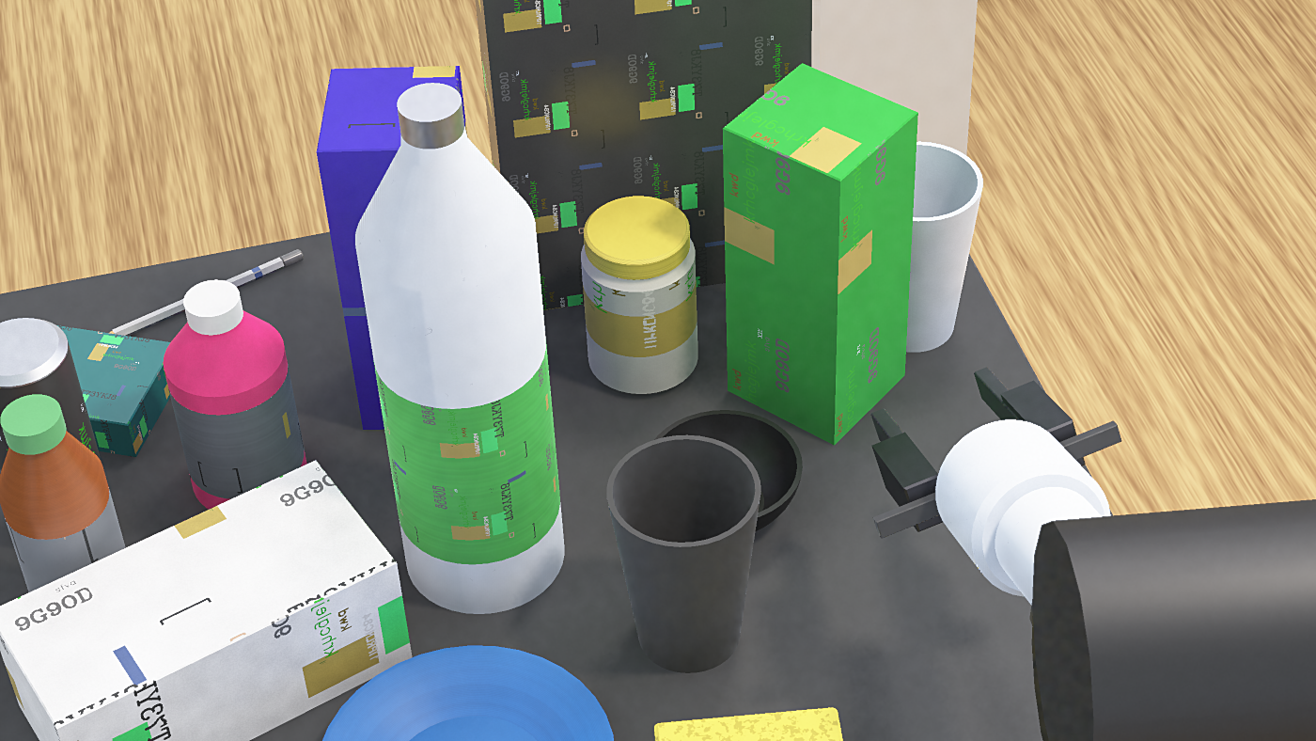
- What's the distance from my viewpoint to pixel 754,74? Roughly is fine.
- It's 4 feet away.
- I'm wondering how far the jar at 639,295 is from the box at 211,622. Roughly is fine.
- It's about 1 foot.
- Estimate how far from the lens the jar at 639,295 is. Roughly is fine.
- Estimated at 4 feet.
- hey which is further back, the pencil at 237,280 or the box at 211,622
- Farther: the pencil
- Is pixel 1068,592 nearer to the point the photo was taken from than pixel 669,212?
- Yep.
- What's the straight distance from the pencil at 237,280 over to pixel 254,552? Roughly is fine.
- About 1 foot apart.
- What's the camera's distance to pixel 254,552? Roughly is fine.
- 4 feet from the camera.
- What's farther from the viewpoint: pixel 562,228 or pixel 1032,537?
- Looks like pixel 562,228.
